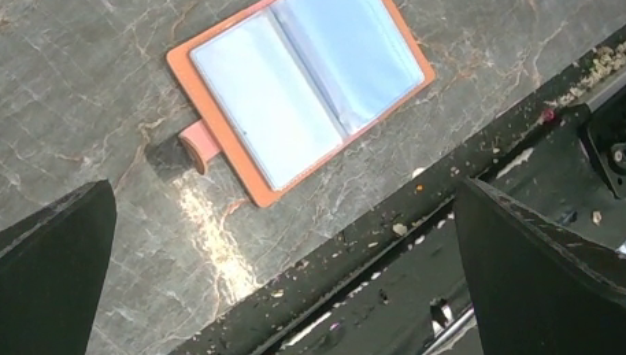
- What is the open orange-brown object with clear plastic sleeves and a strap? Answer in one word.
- Wallet
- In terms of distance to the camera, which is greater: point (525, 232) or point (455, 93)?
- Point (455, 93).
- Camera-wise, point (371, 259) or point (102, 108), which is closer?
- Point (102, 108).
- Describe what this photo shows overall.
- An open orange-brown holder with clear plastic sleeves lies on a grey, marble-patterned surface. Beside the surface runs a dark edge scattered with crumbs and debris. Two dark gripper fingers reach in from the left and right.
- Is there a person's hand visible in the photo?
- No, there is no hand in view.
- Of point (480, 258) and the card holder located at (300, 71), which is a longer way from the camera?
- The card holder located at (300, 71).
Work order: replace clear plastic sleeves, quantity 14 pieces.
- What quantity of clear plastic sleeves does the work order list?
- The work order lists 14 pieces.
